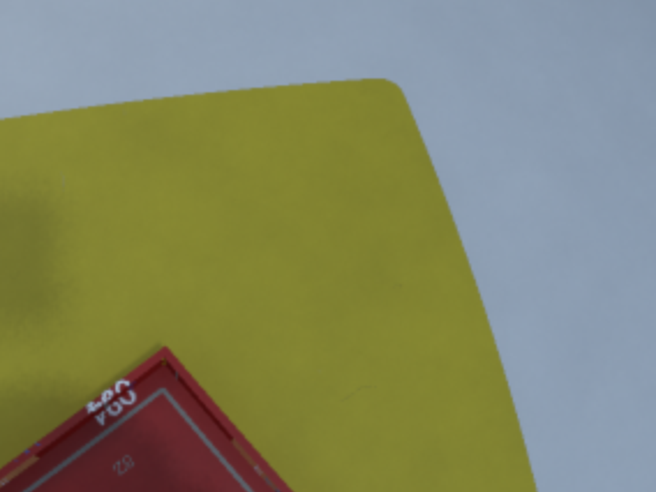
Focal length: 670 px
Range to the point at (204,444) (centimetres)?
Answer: 26.2 cm
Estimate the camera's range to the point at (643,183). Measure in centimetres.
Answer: 39.0 cm
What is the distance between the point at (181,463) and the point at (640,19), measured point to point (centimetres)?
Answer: 46.0 cm
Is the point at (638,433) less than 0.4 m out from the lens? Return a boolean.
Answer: true
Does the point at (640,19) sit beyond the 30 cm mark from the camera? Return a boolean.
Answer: true
